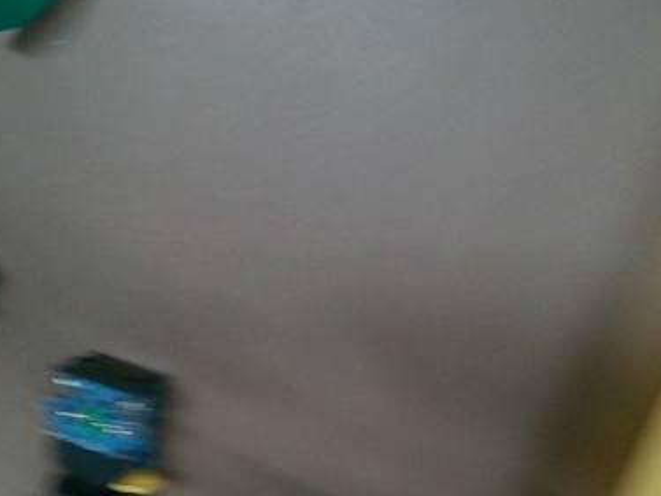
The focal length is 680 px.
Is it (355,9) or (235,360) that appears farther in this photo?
(235,360)

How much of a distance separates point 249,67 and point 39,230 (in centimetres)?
9.9

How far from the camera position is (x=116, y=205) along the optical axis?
0.244 m

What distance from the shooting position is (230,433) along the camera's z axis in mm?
247

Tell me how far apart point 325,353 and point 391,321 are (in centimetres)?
2.6

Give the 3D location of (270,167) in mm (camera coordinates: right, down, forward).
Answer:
(-20, -27, 233)

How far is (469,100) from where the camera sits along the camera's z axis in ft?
0.723

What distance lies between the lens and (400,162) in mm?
226

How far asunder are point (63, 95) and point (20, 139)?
0.079ft

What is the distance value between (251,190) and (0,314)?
0.371 feet

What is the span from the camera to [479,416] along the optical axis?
23.0cm

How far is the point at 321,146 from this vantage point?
0.752 feet

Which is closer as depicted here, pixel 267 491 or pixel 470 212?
pixel 470 212

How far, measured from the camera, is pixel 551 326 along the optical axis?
0.223 meters

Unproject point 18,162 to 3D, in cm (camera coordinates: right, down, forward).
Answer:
(-11.5, -3.2, 24.8)

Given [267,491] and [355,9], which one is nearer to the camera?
[355,9]

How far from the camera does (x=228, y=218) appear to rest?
0.237 metres
